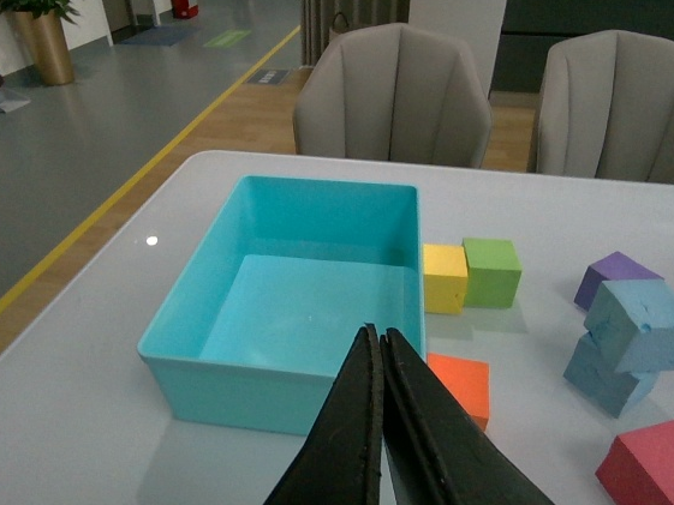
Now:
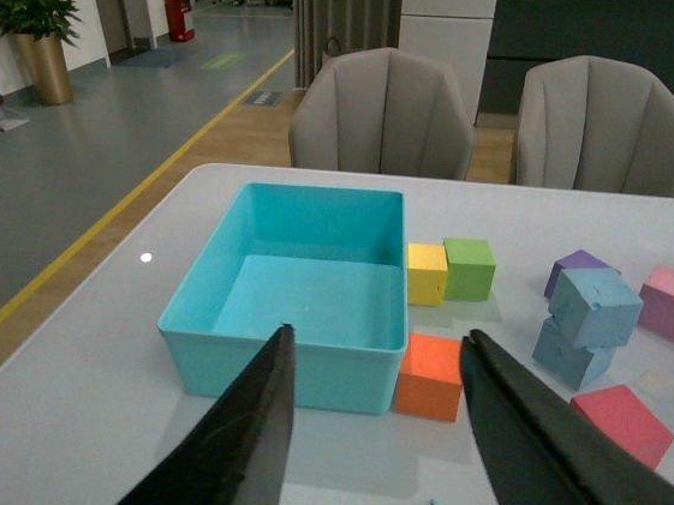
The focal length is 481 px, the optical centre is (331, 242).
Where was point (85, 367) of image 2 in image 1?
[65, 386]
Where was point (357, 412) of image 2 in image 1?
hidden
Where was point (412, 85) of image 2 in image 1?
[426, 64]
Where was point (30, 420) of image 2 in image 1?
[1, 449]
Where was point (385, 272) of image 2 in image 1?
[397, 275]
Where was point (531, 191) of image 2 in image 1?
[556, 181]
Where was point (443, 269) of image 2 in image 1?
[463, 275]
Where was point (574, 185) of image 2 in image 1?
[598, 171]
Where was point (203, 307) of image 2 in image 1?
[194, 319]
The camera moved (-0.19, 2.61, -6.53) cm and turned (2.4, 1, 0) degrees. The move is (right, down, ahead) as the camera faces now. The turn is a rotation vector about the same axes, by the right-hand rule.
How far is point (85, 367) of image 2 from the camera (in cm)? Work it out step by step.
In image 1: (65, 386)
Lens distortion: small
Without the rotation = (65, 386) rotated by (-2.4, -1, 0) degrees = (50, 410)
Shift in y = 410 - 367 = 43 px
Pixels from centre = 410 - 242 = 168 px
Depth = (focal length · move down - pixels from centre · move ahead) / shift = (481 · 2.61 - 168 · (-6.53)) / 43 = (1255.41 - (-1097.04)) / 43 = 2352.45 / 43 = 54.7 cm
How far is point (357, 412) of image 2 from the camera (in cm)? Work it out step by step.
In image 1: hidden, so can't triangulate
Depth by eye ≈ 48.5 cm
